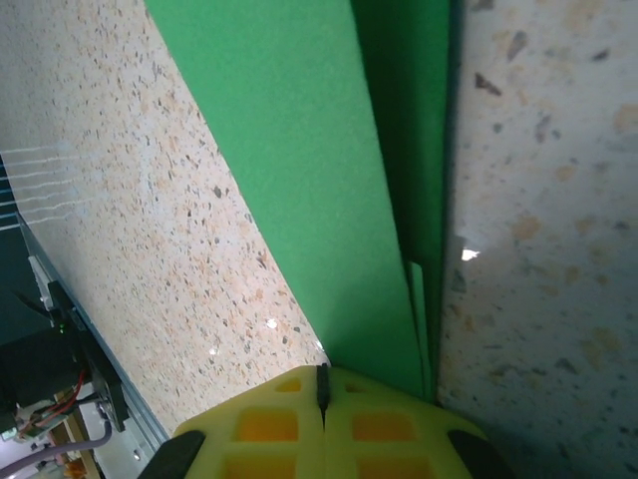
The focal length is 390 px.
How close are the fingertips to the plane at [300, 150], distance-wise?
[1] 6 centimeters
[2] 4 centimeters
1

